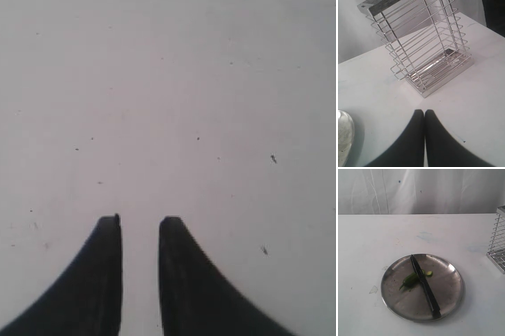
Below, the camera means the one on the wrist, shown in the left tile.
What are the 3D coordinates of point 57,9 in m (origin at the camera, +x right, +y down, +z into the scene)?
(-0.117, -0.167, 0.446)

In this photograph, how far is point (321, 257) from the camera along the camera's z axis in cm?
25.9

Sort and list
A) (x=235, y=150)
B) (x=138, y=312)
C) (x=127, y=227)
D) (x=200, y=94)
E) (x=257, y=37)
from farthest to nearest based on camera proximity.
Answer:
1. (x=257, y=37)
2. (x=200, y=94)
3. (x=235, y=150)
4. (x=127, y=227)
5. (x=138, y=312)

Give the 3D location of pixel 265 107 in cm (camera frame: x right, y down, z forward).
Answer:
(7.6, -4.7, 34.6)

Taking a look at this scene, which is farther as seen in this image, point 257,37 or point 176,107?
point 257,37

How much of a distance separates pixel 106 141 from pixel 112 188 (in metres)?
0.04

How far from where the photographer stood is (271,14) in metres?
0.44

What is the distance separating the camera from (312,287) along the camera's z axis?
24.7 cm

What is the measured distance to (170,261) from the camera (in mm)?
93

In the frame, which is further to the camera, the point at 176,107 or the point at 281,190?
the point at 176,107

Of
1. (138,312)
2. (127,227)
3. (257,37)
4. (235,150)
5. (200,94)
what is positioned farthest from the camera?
(257,37)

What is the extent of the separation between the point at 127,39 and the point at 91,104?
10.1 cm

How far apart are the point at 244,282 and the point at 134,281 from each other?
0.195 ft

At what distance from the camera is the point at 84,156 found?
30.3 centimetres

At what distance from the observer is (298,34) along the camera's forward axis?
418 mm

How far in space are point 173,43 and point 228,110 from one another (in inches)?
4.12

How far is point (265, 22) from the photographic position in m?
0.43

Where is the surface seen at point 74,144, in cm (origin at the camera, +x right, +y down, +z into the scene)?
(-6.7, -1.6, 31.0)

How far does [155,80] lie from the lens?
36.6 centimetres

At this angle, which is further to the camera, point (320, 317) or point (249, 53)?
point (249, 53)

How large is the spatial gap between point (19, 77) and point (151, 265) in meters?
0.21

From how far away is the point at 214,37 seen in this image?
16.28 inches

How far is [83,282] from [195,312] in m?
0.02
